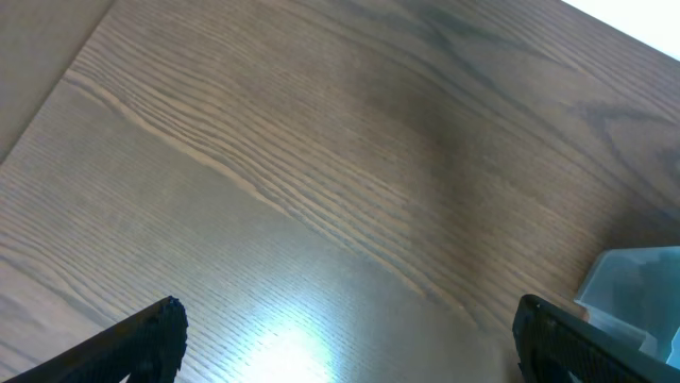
For this image, determine the depth of the point at (574,289). Measure in metres.
0.344 meters
Please report the distance between the lens and the point at (480,94). Measure in metres.
0.367 meters
From the camera's point of view, is the point at (544,292) or the point at (99,365) farther away?
the point at (544,292)
